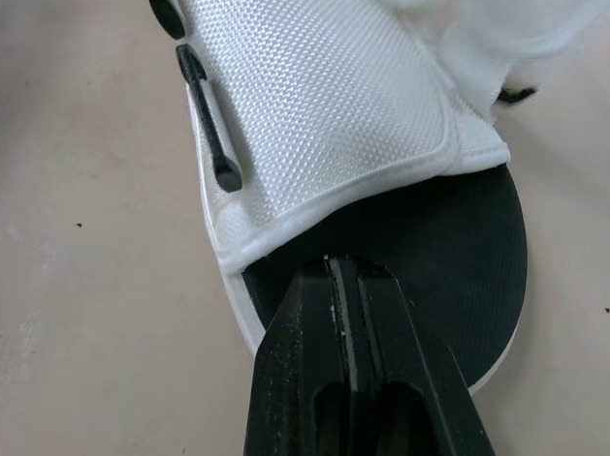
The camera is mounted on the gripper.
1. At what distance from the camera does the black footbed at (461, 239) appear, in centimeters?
Depth: 11.6 cm.
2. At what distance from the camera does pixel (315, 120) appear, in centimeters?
Depth: 9.1 cm.
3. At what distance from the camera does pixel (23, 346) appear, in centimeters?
Depth: 10.9 cm.
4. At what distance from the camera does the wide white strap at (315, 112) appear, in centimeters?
Depth: 9.2 cm.
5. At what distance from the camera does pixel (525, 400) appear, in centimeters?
Depth: 10.9 cm.
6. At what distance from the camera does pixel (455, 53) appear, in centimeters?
Depth: 11.8 cm.
